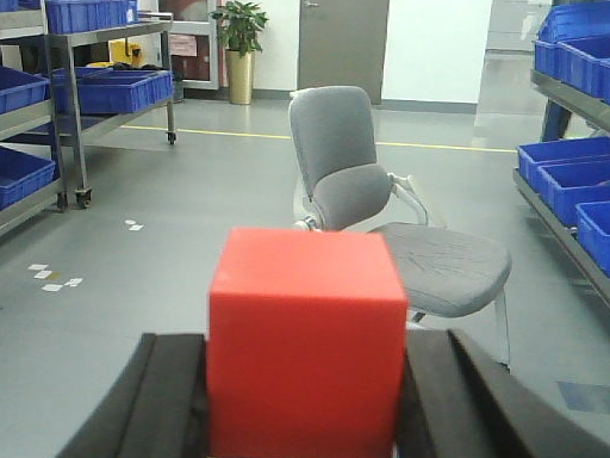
Query: Tell me the distance from the camera to pixel [472, 274]. Answer in a sentence.
Result: It's 1.49 meters away.
Query: Kindly provide the distance between pixel [195, 230] and pixel [472, 274]. Tell me briefly.
Result: 1.57 meters
Query: In this photo, does pixel [580, 361] lie less than 3 meters from the point the shot was taken from? (yes/no)
Result: Yes.
Query: What distance is pixel [195, 308] from the camera at? Tell me briefly.
Result: 2.11 meters.
